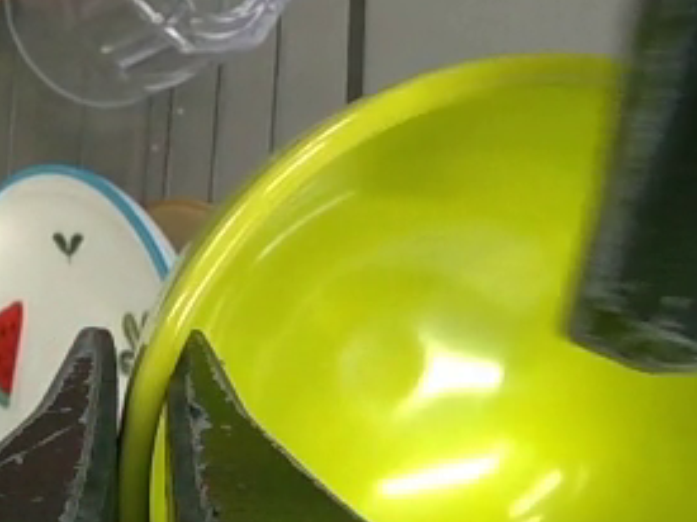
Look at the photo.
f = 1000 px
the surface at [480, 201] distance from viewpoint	6.9 in
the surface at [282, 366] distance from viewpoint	7.0 in
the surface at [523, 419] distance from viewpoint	7.6 in
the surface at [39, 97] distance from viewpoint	15.6 in
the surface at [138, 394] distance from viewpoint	4.5 in
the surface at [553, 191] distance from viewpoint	6.8 in
